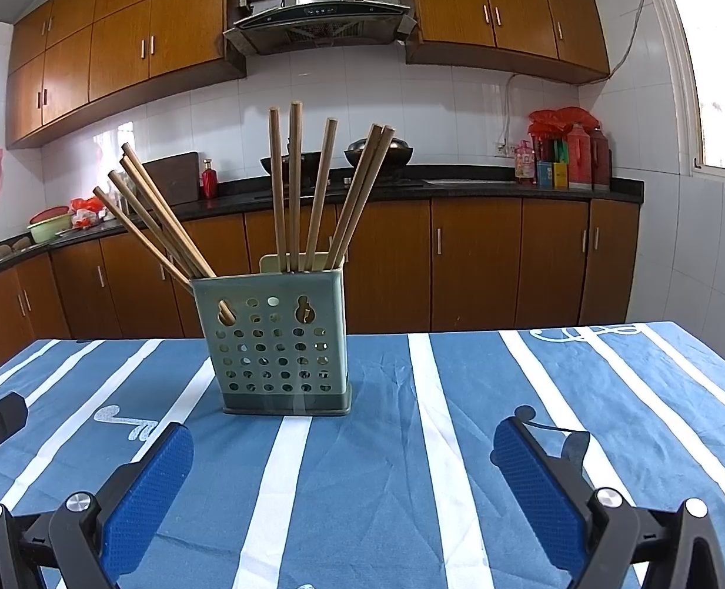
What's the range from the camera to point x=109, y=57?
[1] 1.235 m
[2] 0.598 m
[1]
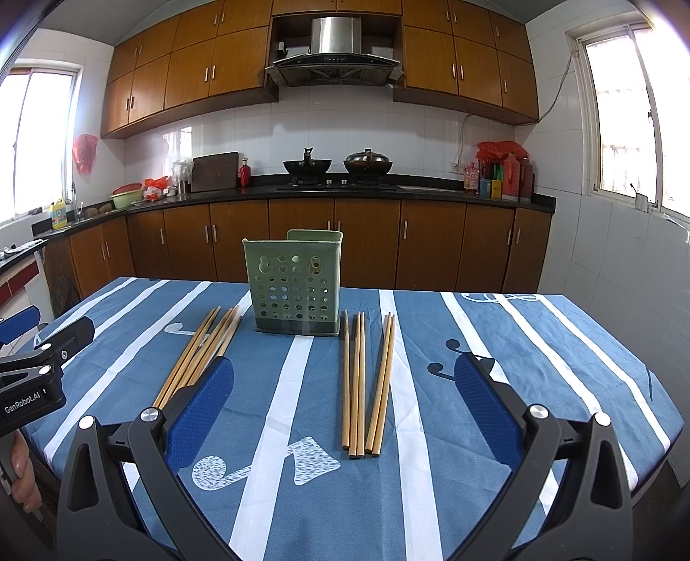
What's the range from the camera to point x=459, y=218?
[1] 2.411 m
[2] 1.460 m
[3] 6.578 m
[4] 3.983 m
[2]
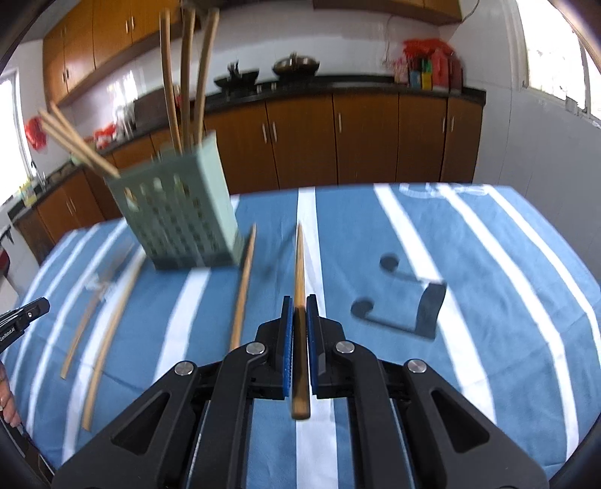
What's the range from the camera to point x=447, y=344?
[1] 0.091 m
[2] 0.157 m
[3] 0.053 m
[2]
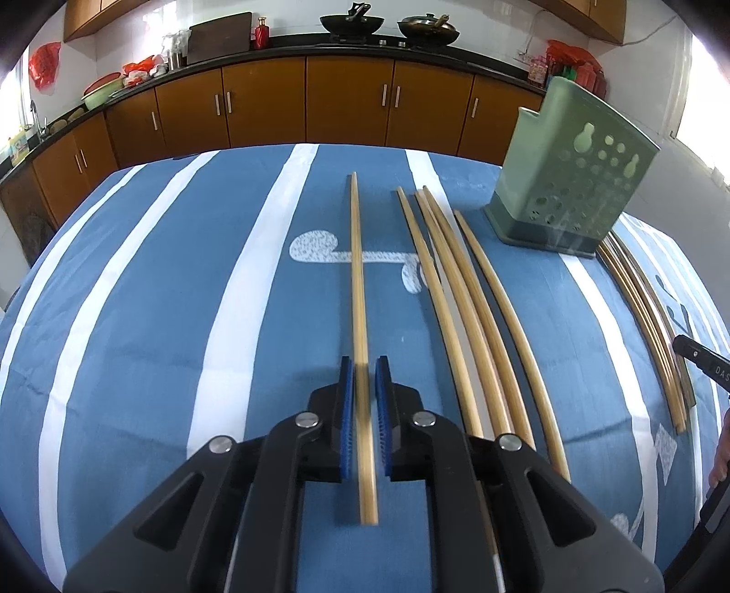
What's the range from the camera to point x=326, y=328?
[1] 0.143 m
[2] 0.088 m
[1]
